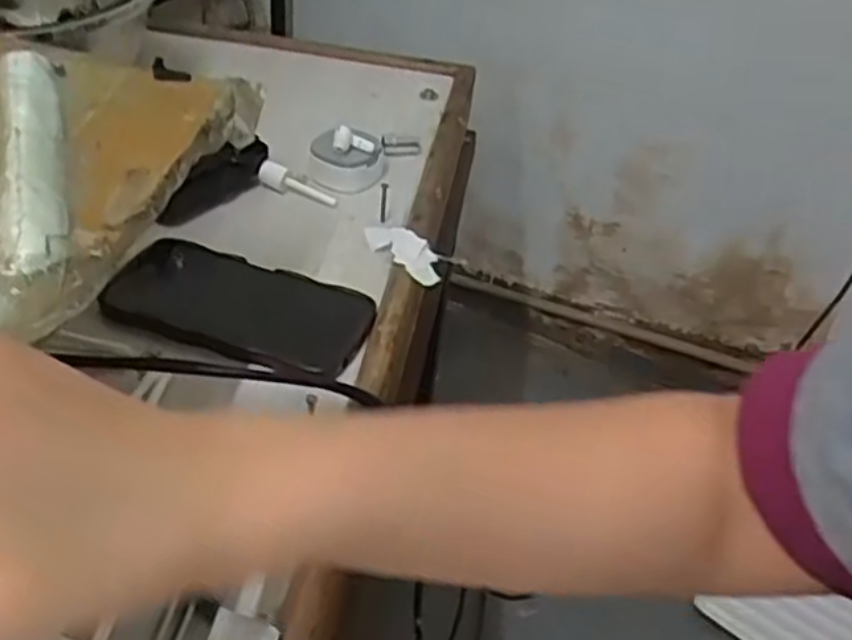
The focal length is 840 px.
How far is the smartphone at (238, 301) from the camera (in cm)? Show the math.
Edge pixels: (118, 273), (362, 345)
Real span parallel to the image plane ~ 16.5 cm
Apparent span = sqrt((362 - 118)**2 + (345 - 273)**2) = 254 px
Depth = focal length * real span / apparent span = 840 * 16.5 / 254 = 54.6 cm
